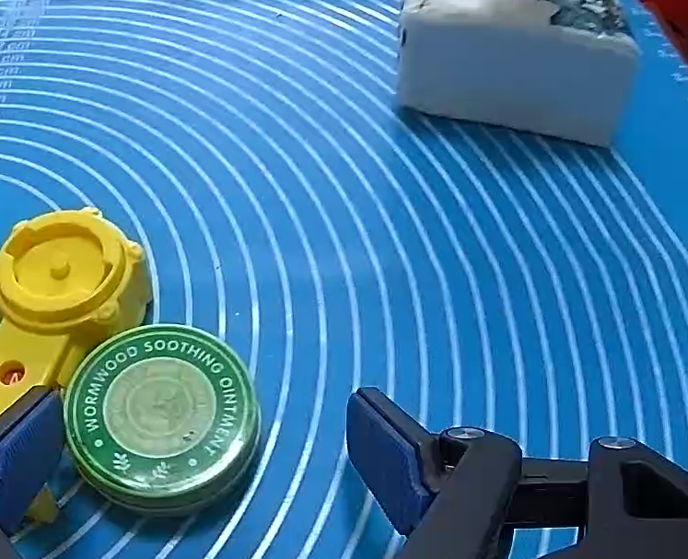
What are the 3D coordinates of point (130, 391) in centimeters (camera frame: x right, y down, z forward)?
(-5.1, 2.8, 16.1)

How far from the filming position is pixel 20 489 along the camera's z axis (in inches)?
3.84

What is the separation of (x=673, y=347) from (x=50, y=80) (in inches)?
10.17

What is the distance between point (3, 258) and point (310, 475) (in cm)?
10.3

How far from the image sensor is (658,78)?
30.2 centimetres

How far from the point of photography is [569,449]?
0.184 meters

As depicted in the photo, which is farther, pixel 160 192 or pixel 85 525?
pixel 160 192

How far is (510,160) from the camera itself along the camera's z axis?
0.253 m

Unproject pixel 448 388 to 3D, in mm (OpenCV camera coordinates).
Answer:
(30, 31, 193)

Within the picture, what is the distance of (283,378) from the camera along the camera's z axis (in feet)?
0.621

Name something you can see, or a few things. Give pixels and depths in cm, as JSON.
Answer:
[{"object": "round green tin", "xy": [163, 431], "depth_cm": 15.6}, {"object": "blue mat", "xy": [310, 196], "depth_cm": 23.2}]

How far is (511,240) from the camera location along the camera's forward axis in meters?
0.229

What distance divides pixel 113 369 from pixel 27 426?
0.198 ft

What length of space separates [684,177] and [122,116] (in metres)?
0.229

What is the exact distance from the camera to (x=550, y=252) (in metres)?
0.226

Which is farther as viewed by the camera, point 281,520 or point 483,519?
point 281,520

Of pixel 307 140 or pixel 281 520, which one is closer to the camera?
pixel 281 520

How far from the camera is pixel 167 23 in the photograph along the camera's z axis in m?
0.290
